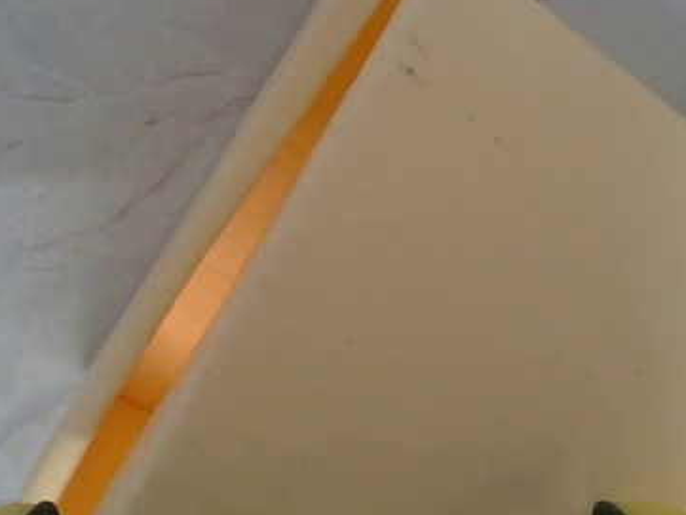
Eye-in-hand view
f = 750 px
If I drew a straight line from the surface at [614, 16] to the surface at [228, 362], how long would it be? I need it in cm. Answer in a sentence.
The Euclidean distance from the surface at [614, 16] to the surface at [228, 362] measures 9.8 centimetres.
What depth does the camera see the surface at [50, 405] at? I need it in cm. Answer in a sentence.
From the viewpoint of this photo, the surface at [50, 405] is 15.3 centimetres away.
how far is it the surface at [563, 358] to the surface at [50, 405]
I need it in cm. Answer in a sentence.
As the crow flies, the surface at [563, 358] to the surface at [50, 405] is 10.7 centimetres.
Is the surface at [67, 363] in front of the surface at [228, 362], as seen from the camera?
no
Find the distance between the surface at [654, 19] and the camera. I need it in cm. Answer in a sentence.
The camera sees the surface at [654, 19] at a depth of 13.6 centimetres.
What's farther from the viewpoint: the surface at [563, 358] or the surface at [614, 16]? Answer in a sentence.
Comparing how far the surface at [563, 358] and the surface at [614, 16] are from the camera, the farther is the surface at [614, 16].
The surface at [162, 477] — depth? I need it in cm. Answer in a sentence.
The surface at [162, 477] has a depth from the camera of 7.9 centimetres.
